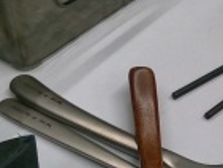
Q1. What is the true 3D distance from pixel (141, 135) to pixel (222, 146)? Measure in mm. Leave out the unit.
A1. 50

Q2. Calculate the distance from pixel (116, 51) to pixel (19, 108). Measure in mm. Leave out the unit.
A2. 84

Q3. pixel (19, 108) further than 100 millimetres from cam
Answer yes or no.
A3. yes

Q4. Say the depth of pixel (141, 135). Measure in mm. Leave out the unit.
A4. 180

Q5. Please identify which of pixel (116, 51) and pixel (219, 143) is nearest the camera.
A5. pixel (219, 143)

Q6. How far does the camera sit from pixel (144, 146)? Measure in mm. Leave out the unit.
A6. 175

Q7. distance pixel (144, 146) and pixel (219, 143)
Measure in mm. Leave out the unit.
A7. 49

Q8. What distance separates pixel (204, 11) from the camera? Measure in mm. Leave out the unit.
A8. 308

